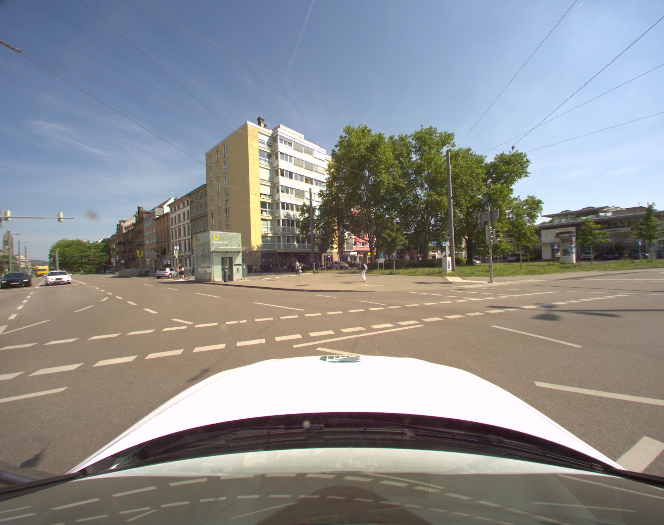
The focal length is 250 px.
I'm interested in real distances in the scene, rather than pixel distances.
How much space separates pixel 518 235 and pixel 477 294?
53.8 ft

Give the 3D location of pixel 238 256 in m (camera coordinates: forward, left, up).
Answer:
(22.52, 8.91, 0.37)

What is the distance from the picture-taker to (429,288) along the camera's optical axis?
1320 cm

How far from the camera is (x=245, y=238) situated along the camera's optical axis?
38601 millimetres

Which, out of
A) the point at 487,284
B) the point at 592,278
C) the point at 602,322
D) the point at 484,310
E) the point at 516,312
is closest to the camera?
the point at 602,322

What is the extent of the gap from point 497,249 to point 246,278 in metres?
37.3

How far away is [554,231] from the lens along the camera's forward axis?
50.6 meters

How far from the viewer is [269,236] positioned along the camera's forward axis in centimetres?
4015

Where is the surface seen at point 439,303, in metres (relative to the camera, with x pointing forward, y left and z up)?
(8.14, -3.36, -1.38)

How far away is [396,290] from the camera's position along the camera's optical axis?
12.6 m

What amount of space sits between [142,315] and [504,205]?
3844 centimetres

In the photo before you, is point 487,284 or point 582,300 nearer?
point 582,300

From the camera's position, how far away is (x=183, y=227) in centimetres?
5677

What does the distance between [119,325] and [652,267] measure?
3605cm

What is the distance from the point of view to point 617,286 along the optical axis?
1118cm

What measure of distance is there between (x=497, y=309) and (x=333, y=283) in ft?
35.9

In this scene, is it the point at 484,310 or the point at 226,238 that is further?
the point at 226,238

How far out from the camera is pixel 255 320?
257 inches

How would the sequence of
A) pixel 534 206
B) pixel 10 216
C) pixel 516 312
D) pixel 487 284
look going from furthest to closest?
1. pixel 534 206
2. pixel 10 216
3. pixel 487 284
4. pixel 516 312

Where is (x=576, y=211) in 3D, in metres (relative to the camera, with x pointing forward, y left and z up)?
(52.71, -50.81, 10.45)

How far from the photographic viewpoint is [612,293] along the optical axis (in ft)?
30.1

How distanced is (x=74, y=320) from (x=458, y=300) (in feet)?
39.7

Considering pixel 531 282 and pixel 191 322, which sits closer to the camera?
pixel 191 322
